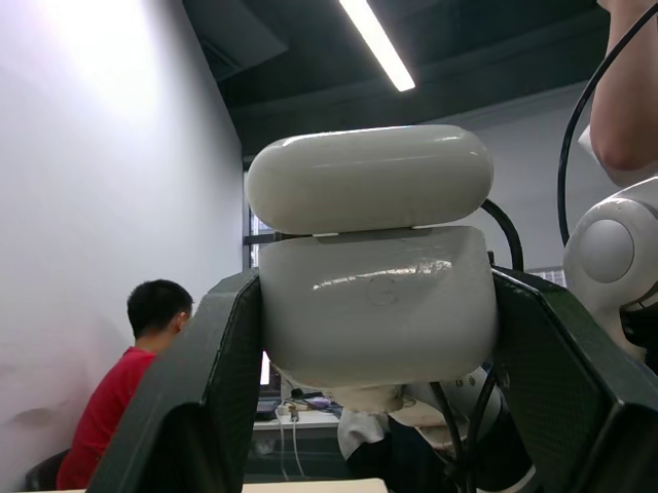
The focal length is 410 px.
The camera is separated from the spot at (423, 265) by 8.9 centimeters.
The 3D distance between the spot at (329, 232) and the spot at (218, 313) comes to 3.0 centimeters.
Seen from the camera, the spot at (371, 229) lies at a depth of 9.3 centimeters.
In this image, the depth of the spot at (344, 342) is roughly 8.6 centimeters.
